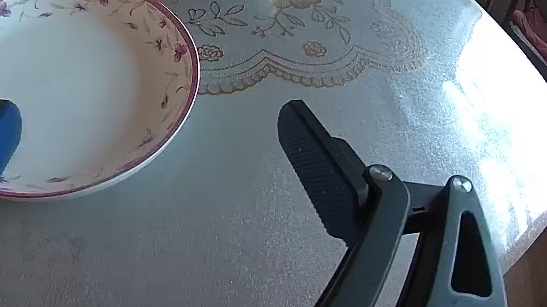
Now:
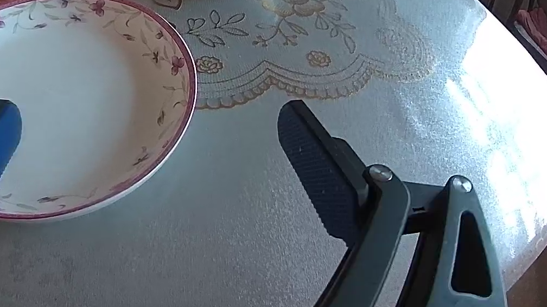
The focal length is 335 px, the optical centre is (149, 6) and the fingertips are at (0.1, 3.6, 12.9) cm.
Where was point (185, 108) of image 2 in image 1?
[188, 93]
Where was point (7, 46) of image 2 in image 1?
[14, 34]
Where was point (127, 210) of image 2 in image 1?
[132, 189]
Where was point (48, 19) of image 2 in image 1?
[53, 8]
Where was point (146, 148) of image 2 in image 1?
[151, 130]
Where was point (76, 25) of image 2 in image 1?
[80, 14]
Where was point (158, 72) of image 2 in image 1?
[161, 58]
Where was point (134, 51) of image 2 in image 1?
[137, 39]
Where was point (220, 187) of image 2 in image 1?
[221, 168]
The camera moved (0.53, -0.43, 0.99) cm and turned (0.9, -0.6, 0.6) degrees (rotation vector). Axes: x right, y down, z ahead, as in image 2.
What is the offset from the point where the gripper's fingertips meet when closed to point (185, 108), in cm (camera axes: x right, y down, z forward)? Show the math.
Match in image 1: (188, 93)
Lens distortion: too large to triangulate
Depth ≈ 18.6 cm
Right of the camera ≈ 2.1 cm
Down from the camera ≈ 5.9 cm
Offset = (right, down, depth) − fingertips = (2.1, 5.9, 18.6) − (0.1, 3.6, 12.9) = (2.0, 2.3, 5.7) cm
Between the fingers? no
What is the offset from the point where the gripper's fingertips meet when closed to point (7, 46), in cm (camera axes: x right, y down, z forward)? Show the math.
Match in image 1: (14, 34)
Lens distortion: too large to triangulate
Depth ≈ 26.2 cm
Right of the camera ≈ -11.9 cm
Down from the camera ≈ 3.4 cm
Offset = (right, down, depth) − fingertips = (-11.9, 3.4, 26.2) − (0.1, 3.6, 12.9) = (-12.0, -0.2, 13.3) cm
Between the fingers? no
